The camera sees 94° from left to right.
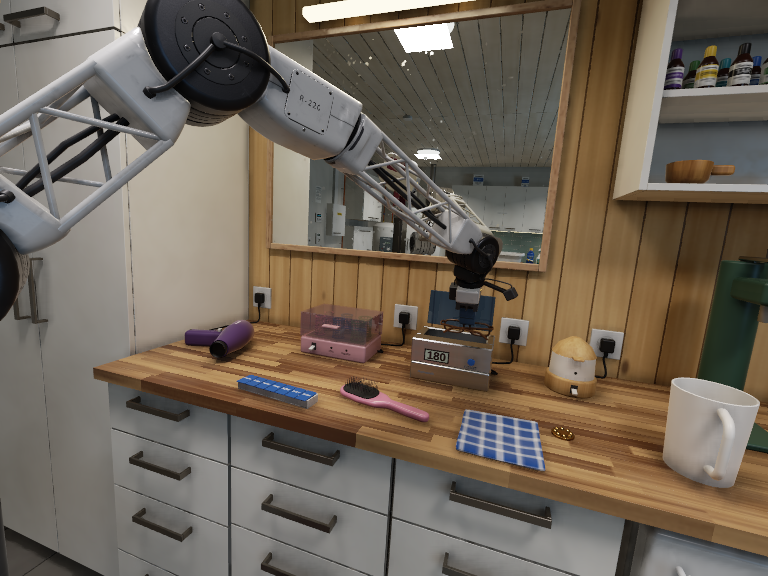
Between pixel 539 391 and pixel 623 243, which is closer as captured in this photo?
pixel 539 391

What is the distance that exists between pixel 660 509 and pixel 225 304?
1.332 meters

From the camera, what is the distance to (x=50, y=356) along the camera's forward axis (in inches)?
45.25

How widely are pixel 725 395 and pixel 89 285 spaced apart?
5.063ft

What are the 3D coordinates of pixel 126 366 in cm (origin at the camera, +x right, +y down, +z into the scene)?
(-67.8, 20.7, 95.1)

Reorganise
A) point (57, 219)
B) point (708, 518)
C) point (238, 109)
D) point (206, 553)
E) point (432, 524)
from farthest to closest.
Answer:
point (206, 553) > point (432, 524) > point (708, 518) > point (238, 109) > point (57, 219)

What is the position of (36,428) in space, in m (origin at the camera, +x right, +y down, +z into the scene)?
(-1.177, 0.476, 1.224)

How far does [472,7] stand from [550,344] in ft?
3.445

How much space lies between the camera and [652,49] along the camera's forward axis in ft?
2.742

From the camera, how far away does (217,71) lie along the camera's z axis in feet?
1.298

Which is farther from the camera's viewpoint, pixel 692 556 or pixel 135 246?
pixel 135 246

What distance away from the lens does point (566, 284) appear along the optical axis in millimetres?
1096

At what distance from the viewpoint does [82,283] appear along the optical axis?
105.7cm

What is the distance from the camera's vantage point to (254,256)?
4.748 ft

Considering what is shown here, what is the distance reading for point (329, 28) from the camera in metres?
1.204

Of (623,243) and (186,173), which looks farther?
(186,173)

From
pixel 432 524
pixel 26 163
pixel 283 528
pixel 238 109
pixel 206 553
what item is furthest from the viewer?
pixel 26 163

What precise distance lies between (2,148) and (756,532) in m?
1.054

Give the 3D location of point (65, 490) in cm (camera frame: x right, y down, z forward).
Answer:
(-107.1, 68.1, 121.6)

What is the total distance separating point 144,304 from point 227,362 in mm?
305

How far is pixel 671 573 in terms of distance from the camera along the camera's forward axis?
573mm

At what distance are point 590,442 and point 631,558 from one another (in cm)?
19.4

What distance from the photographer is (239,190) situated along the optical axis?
1.369 metres
